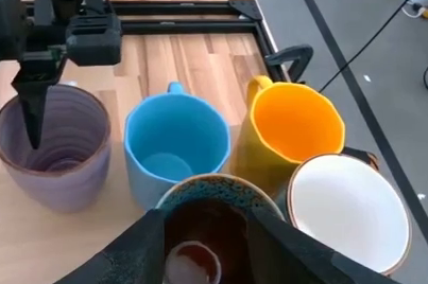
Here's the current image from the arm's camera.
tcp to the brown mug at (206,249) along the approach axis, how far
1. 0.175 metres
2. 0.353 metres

1.

